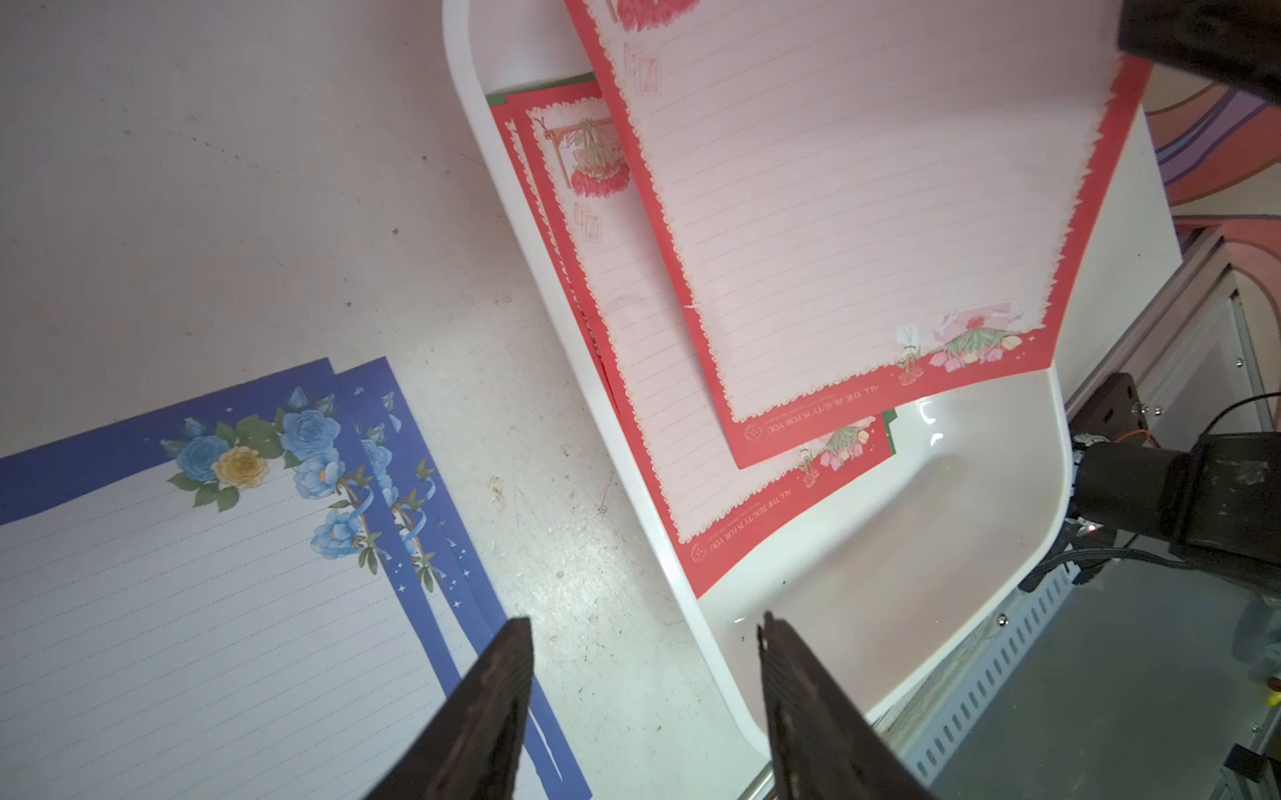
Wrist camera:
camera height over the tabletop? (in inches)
9 in

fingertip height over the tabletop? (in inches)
6 in

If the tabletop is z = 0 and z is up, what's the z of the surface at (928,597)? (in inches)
2 in

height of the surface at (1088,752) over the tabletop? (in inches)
0 in

